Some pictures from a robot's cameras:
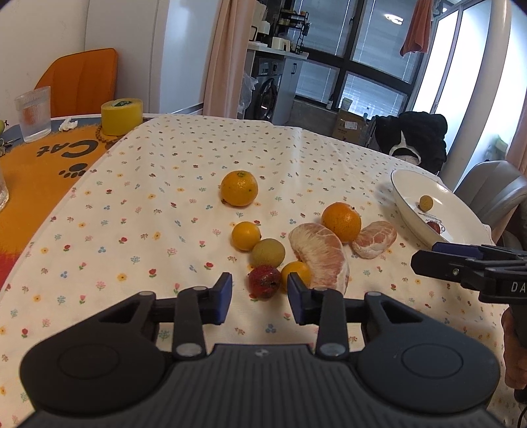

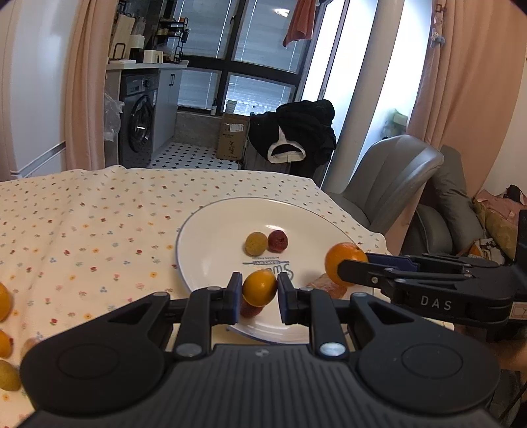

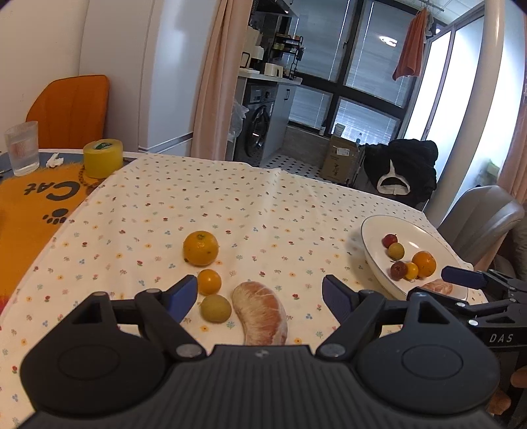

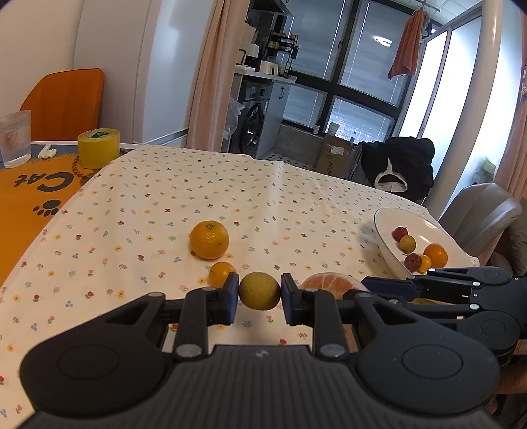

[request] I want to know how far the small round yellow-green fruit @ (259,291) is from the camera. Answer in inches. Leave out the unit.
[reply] 5.1
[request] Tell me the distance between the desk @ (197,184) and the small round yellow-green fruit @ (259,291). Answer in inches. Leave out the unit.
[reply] 10.5
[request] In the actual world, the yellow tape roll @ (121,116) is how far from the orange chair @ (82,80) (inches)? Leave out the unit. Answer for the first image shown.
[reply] 27.4
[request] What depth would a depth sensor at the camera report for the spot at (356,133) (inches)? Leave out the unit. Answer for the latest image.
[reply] 101.5
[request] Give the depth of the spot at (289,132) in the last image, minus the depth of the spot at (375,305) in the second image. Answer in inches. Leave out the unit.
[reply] 103.1
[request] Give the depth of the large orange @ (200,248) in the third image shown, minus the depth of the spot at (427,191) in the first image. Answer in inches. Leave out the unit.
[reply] -4.5
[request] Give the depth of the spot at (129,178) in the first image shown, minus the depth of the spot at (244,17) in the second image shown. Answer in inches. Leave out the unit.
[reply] -66.2
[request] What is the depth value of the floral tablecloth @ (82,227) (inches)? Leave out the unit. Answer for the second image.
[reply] 9.7
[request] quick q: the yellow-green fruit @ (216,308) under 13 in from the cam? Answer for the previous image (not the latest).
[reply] Yes.
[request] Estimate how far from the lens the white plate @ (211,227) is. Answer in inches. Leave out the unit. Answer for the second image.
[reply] 10.7
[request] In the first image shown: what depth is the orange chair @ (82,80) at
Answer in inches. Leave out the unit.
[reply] 26.3
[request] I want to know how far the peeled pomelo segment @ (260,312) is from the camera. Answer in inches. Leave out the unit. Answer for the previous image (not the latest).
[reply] 8.5
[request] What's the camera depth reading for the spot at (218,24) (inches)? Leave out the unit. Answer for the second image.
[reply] 78.3
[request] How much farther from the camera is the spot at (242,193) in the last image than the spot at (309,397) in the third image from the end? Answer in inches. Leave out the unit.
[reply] 12.8
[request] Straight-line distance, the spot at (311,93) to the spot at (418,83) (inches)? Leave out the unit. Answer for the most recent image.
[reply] 48.4
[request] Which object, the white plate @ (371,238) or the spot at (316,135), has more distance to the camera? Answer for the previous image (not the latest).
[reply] spot at (316,135)
